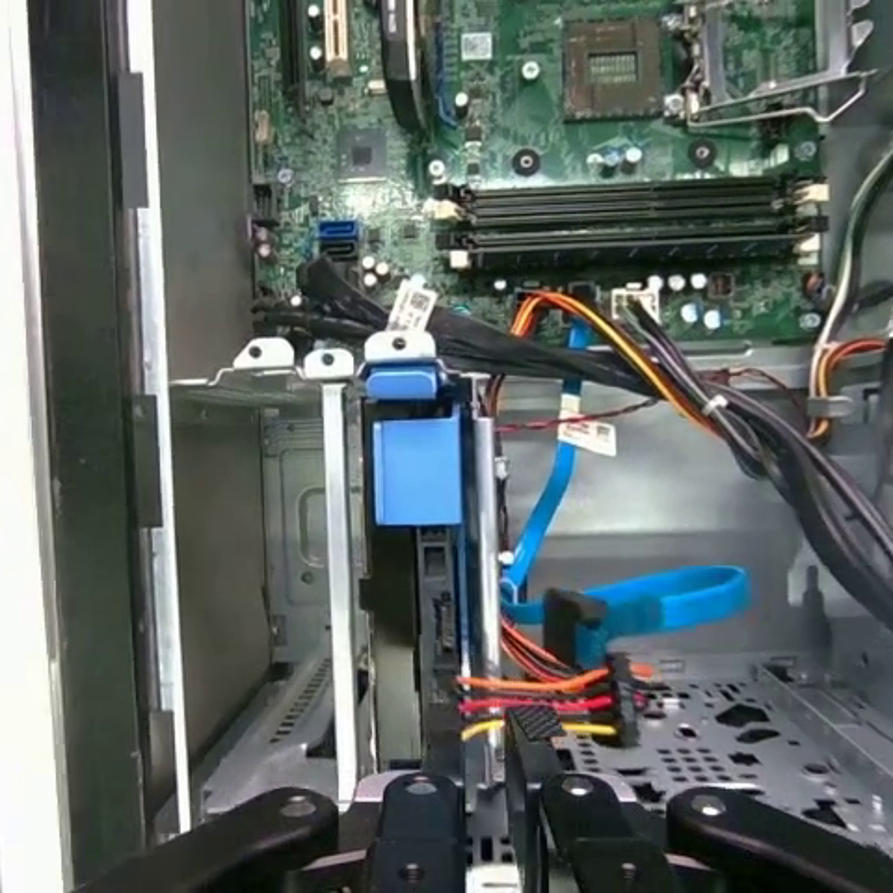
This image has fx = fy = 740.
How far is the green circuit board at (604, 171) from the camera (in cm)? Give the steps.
Physical size ≈ 24.4 cm
Edges: (253, 171), (819, 171)
Apparent size = 819 - 253 = 566 px
Distance = focal length · physical size / apparent size = 740 · 24.4 / 566 = 31.9 cm
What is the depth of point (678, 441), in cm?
33.7
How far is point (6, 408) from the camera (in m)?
0.356
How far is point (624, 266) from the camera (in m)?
0.314
